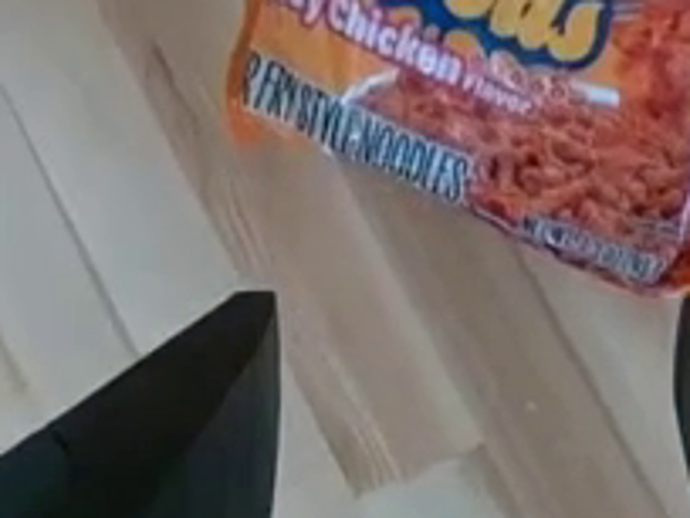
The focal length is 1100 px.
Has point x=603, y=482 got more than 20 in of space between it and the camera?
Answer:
No
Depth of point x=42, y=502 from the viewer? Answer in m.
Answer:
It's 0.065 m away.
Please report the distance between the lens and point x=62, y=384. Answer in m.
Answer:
About 0.356 m.
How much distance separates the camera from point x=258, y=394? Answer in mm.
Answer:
Estimated at 91 mm.
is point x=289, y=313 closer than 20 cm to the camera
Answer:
No
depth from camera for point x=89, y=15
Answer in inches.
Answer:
That's 13.0 in.
